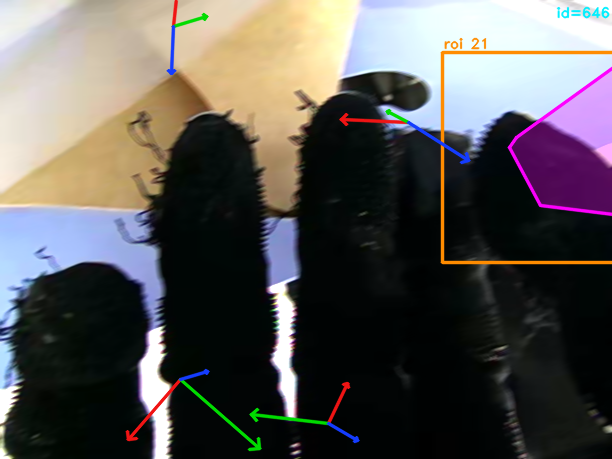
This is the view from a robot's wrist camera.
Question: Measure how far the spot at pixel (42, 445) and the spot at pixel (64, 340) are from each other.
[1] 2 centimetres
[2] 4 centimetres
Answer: 1

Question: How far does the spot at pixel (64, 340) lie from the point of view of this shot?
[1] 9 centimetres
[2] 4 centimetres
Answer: 1

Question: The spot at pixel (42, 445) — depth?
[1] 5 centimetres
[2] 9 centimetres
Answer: 2

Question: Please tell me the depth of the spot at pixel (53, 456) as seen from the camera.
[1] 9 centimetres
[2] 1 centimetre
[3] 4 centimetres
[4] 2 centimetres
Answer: 1

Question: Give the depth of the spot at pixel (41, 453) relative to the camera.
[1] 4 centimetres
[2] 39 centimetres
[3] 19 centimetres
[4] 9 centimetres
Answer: 4

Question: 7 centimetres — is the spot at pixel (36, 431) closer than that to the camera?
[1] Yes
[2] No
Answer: 2

